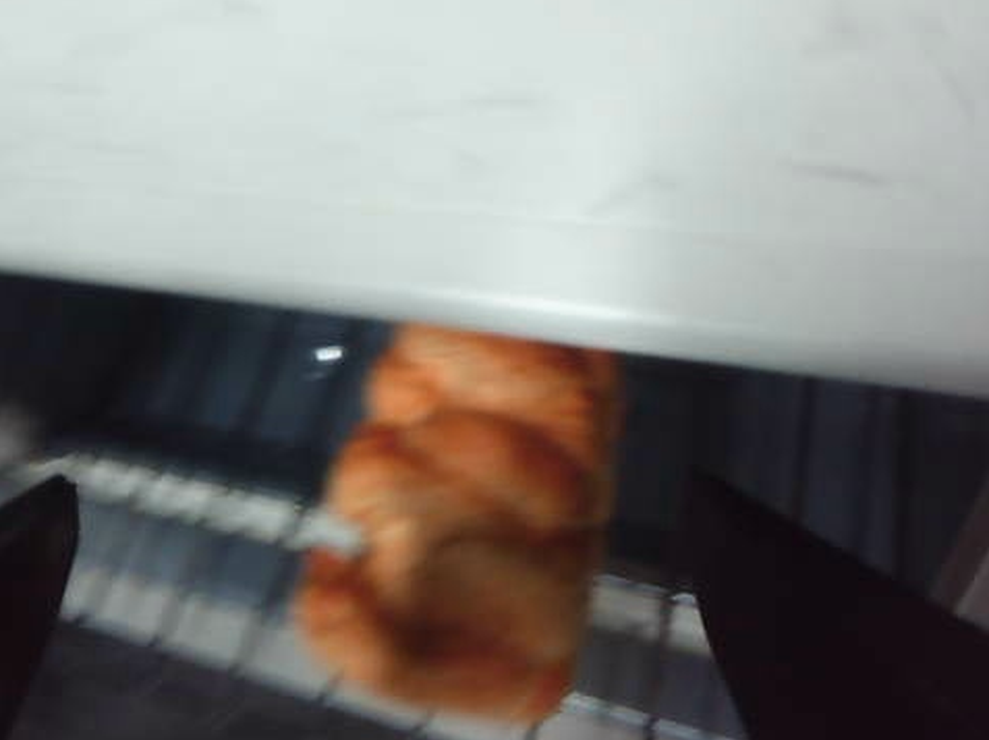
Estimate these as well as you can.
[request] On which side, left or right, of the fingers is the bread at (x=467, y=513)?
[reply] right
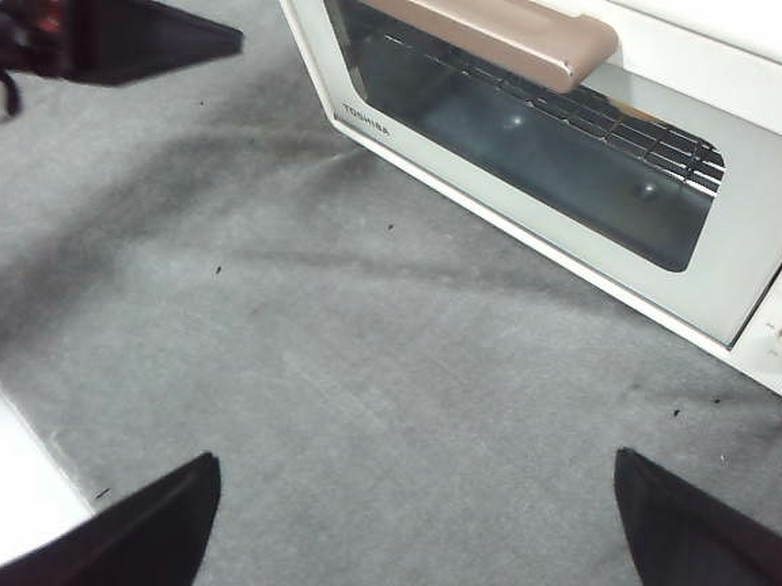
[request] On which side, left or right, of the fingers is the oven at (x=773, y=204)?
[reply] right
